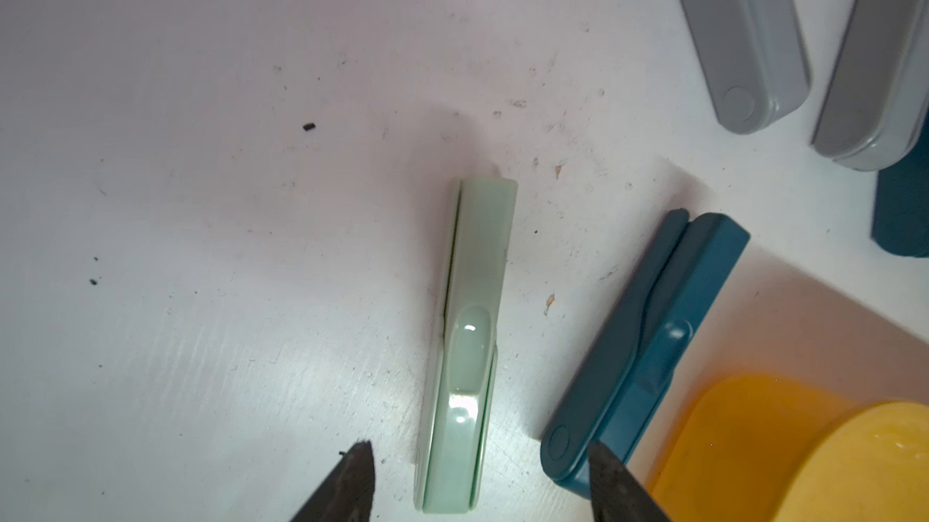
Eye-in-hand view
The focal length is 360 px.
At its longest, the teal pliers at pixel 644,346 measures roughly 138 mm.
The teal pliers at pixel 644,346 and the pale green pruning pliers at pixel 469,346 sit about 80 mm from each other.
